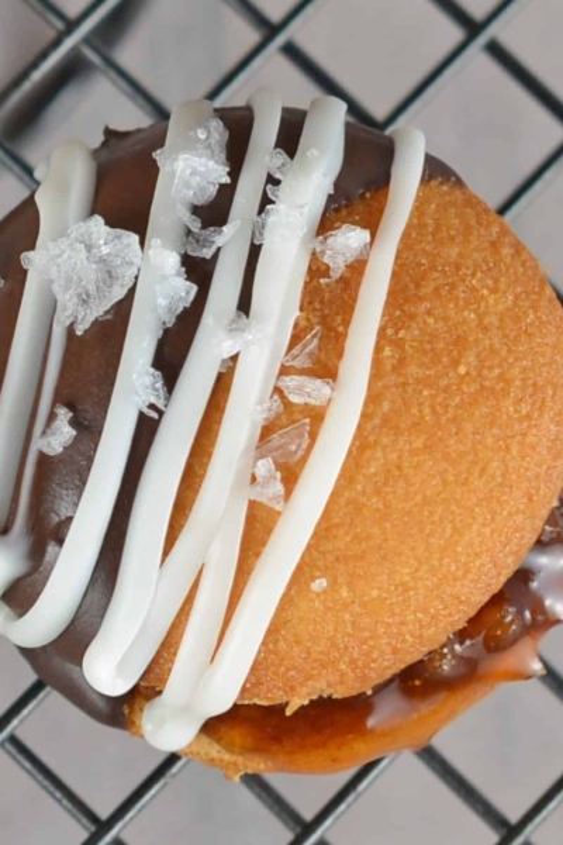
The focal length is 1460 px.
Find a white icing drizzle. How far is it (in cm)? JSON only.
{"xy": [308, 489], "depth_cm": 11.5}
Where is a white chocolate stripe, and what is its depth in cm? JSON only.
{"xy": [268, 351], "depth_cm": 11.5}
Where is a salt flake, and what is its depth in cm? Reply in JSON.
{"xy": [87, 269], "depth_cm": 11.8}
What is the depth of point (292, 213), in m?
0.117
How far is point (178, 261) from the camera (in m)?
0.116
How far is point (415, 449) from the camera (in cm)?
11.8
